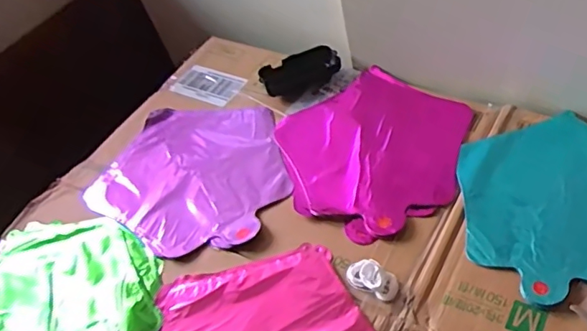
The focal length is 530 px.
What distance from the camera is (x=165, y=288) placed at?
58.2 centimetres

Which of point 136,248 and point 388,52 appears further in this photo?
point 388,52

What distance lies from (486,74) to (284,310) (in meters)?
0.381

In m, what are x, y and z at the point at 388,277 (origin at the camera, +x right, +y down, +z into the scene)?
(0.096, 0.113, 0.516)

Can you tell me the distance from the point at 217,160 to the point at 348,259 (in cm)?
23.6

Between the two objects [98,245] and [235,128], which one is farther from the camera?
[235,128]

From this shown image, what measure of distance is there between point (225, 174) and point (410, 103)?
0.257 m

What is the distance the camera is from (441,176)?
1.959 feet

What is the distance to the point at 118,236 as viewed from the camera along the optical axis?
0.648 meters

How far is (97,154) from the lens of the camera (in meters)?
0.772

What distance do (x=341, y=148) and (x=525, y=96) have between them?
0.242 m

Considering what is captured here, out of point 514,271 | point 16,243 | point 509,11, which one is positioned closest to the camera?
point 514,271

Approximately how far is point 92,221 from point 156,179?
0.287ft

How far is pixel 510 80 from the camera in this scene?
2.100 feet

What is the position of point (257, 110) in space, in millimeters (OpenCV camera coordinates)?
(-45, -73, 752)

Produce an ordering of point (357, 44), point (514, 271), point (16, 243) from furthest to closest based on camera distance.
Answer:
point (357, 44), point (16, 243), point (514, 271)

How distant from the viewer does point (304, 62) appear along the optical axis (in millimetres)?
786

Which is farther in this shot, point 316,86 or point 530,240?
point 316,86

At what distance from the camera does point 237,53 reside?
2.813 ft

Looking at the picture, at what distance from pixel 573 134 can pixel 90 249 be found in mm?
586

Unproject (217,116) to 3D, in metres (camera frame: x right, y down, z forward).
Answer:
(-0.098, -0.063, 0.758)

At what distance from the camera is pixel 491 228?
532mm

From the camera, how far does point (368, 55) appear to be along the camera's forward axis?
0.758 m
